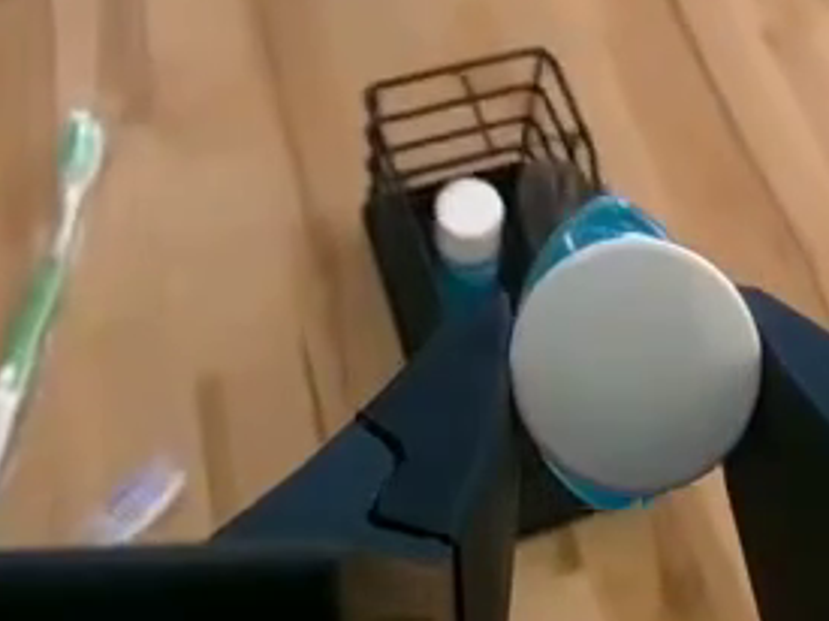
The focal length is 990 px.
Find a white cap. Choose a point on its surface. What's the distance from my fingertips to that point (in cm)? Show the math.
Where the fingertips would meet: at (636, 343), depth: about 10.9 cm
White cap: at (637, 339), depth: about 8.7 cm
Ahead = object depth - fingertip depth = 8.7 - 10.9 = -2.2 cm
Right of the fingertips: about -0.2 cm
Down from the fingertips: about -0.4 cm
Total distance = sqrt(ahead^2 + right^2 + down^2) = sqrt((-2.2)^2 + (-0.2)^2 + (-0.4)^2) = 2.2 cm
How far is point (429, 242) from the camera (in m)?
0.420
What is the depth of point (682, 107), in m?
0.489
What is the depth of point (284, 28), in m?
0.487
